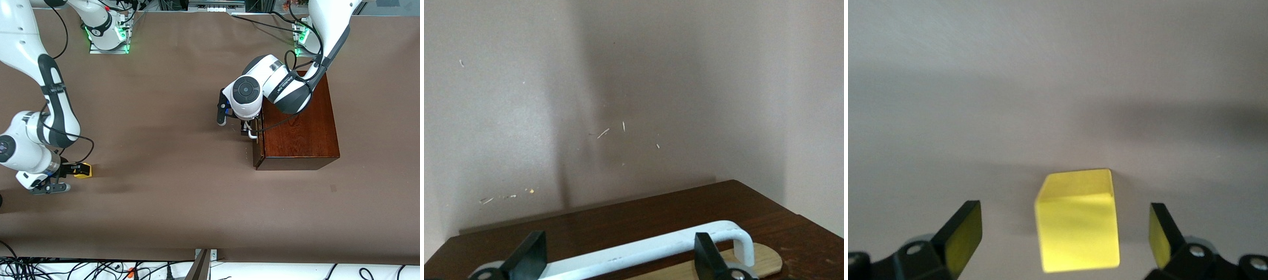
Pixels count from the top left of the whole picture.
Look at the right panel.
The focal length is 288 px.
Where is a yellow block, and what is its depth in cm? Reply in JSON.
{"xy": [1076, 230], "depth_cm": 18.1}
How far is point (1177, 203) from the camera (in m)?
0.226
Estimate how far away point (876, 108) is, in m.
0.224
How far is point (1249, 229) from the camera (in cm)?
22.7
